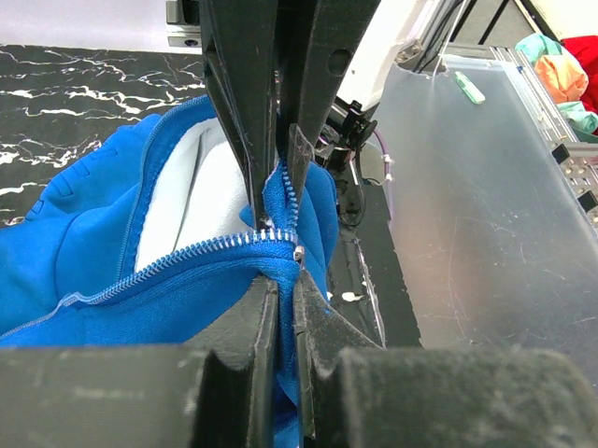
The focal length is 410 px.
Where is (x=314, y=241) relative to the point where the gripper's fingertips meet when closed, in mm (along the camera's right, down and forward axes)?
(13, -11, 48)

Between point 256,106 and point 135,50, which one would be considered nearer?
point 256,106

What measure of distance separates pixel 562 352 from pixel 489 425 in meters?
0.661

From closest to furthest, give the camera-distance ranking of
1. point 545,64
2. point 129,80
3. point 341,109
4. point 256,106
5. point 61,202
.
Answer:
point 256,106 → point 61,202 → point 341,109 → point 129,80 → point 545,64

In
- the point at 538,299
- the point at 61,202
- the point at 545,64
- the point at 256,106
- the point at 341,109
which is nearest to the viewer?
the point at 256,106

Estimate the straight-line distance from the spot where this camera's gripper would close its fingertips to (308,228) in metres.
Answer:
0.049

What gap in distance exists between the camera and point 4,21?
2.127ft

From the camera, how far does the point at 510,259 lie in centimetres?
62.7

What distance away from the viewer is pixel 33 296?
16.17 inches

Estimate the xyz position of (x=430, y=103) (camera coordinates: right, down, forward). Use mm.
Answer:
(252, -232, 780)

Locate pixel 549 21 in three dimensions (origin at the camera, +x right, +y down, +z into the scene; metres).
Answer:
(1.580, -1.279, 2.552)

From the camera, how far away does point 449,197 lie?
0.667 meters

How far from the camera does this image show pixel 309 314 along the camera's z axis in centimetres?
9.7

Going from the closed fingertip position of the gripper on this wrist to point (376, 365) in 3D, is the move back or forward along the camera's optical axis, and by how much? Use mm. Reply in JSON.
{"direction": "back", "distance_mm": 117}

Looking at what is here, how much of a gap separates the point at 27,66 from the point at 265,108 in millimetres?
676

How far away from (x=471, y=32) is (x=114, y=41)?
216.9cm

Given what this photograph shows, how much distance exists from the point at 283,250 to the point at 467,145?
70.6 cm

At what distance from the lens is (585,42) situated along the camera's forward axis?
3.826 feet

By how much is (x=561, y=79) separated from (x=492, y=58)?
0.370 m

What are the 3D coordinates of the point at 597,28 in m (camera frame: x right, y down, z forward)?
(1.646, -1.079, 2.239)

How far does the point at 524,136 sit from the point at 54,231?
31.93 inches

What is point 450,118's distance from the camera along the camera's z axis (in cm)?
77.0

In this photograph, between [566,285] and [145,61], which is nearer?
[566,285]

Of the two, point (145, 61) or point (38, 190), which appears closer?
point (38, 190)

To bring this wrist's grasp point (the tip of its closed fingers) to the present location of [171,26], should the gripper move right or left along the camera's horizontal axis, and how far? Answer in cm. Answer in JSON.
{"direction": "left", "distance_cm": 4.9}

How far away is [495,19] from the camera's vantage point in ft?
7.792

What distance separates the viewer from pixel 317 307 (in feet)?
0.337
